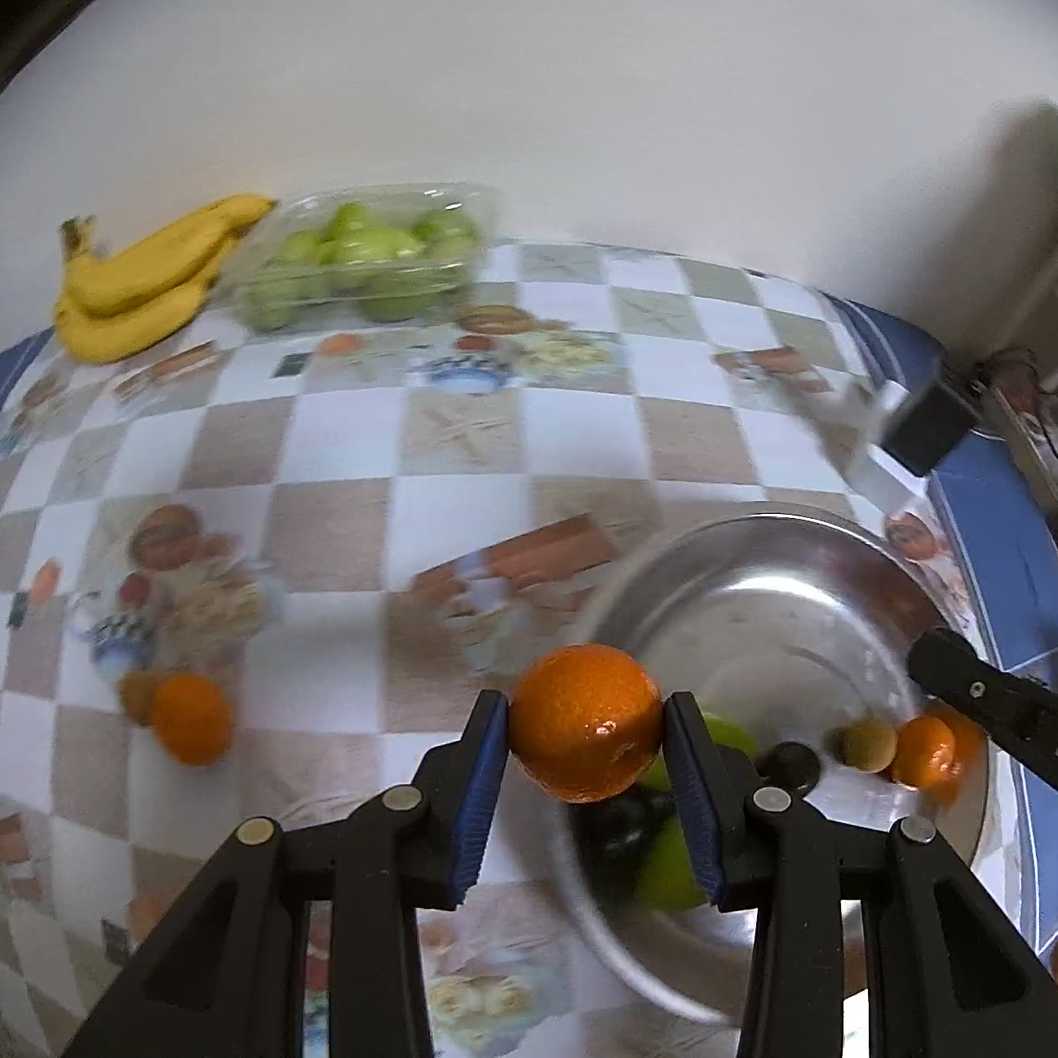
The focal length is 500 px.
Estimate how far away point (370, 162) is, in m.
0.265
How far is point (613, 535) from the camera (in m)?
0.236
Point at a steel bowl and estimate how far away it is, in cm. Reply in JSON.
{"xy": [790, 617], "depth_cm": 23.1}
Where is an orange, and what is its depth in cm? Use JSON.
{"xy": [586, 710], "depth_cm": 10.5}
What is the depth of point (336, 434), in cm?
23.5
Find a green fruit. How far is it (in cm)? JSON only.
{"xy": [668, 887], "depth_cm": 14.8}
